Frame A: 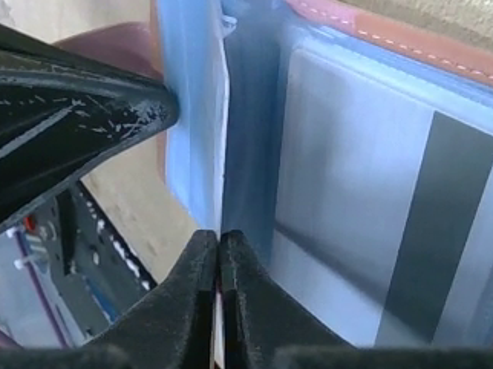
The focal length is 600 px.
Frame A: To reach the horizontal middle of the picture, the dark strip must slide left.
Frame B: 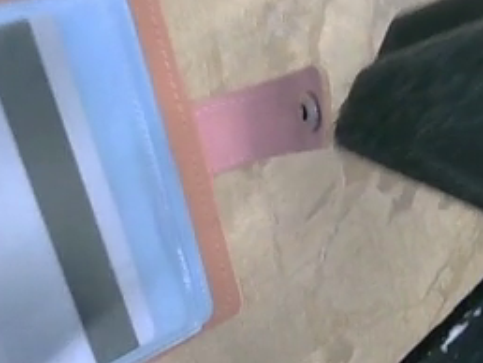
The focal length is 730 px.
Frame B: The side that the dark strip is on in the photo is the left.
